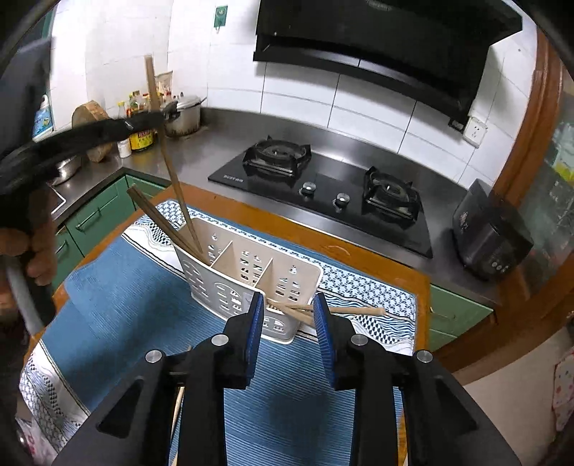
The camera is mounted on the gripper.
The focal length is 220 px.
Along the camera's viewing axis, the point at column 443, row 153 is 0.71 m out.
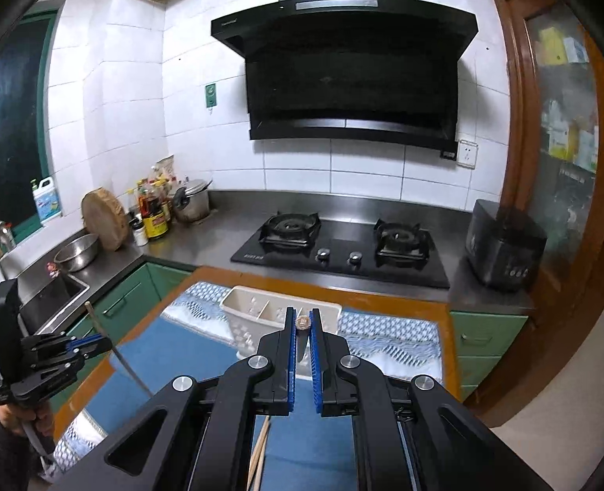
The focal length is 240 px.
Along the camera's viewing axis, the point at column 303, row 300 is 0.39 m out.
